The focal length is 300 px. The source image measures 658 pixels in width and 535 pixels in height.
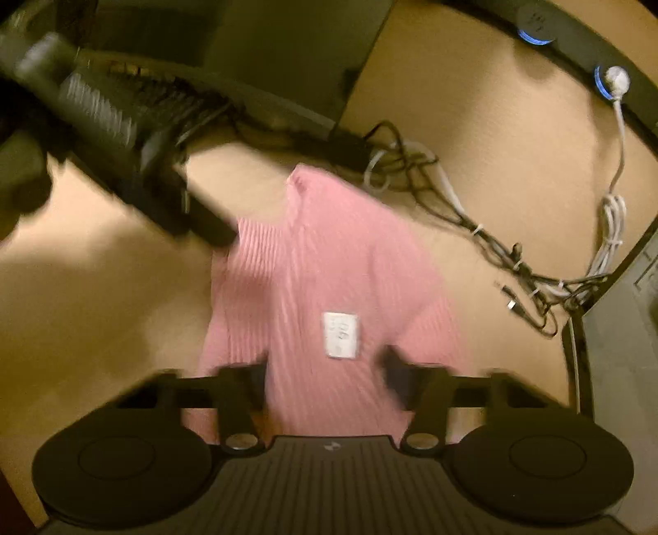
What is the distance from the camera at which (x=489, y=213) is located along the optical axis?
40.2cm

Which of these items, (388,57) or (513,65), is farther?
(388,57)

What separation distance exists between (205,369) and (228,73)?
304 mm

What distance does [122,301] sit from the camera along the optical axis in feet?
0.611

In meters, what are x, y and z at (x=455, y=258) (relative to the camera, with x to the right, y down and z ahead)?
(0.154, -0.021, 0.365)

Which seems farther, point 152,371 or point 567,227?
point 567,227

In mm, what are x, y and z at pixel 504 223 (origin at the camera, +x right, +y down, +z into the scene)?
(250, -75, 395)

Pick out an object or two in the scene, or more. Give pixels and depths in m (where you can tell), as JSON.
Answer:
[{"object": "white tag", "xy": [340, 334]}, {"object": "dark box", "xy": [288, 54], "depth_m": 0.243}, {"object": "garment", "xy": [321, 268]}]

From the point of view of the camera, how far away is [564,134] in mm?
294

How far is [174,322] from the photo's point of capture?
0.629ft

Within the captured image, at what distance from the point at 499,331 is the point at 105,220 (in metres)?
0.412

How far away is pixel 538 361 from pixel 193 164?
46.4cm

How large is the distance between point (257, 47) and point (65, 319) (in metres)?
0.305

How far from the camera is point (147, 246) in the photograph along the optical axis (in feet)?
0.750

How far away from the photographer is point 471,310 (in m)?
0.306

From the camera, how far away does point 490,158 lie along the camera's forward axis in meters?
0.368

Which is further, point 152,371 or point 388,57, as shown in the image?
point 388,57

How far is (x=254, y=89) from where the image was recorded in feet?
0.904
